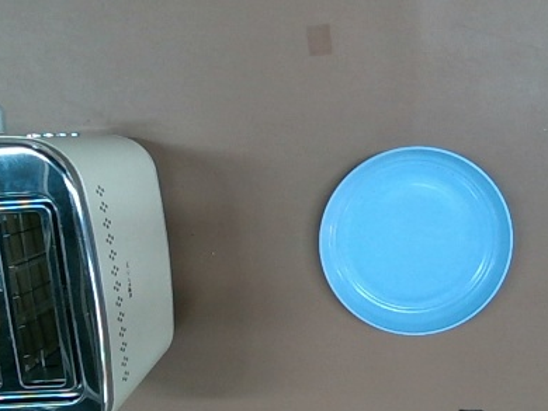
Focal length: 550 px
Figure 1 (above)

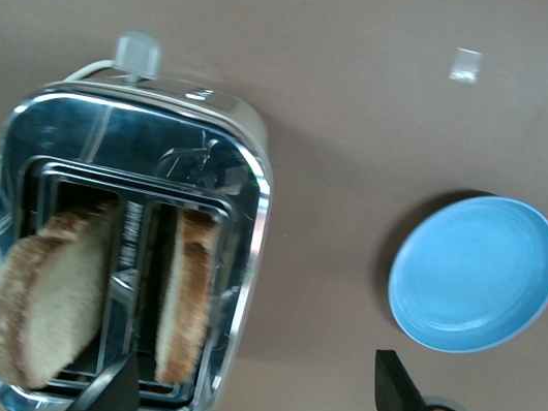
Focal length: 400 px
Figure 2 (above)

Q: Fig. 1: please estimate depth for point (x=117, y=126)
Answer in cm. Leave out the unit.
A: 59.3
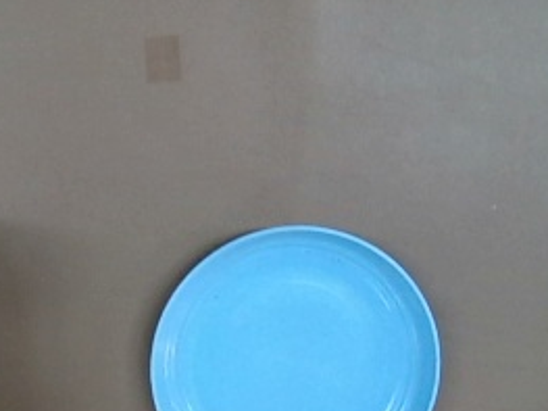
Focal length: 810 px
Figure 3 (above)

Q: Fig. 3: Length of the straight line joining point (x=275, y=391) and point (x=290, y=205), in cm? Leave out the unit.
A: 13.1
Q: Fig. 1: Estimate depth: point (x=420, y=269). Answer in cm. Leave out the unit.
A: 56.4
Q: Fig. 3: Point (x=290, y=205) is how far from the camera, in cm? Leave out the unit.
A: 57.0
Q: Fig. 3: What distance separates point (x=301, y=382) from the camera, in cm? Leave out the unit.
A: 57.1
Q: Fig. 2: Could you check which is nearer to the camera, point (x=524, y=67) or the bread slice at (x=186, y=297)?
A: bread slice at (x=186, y=297)
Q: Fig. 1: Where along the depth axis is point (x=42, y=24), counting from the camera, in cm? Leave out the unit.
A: 58.8
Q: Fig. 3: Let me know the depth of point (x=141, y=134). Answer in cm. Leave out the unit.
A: 55.4
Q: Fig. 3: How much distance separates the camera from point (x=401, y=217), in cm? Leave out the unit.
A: 58.1
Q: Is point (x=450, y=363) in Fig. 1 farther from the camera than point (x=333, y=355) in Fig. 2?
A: Yes.
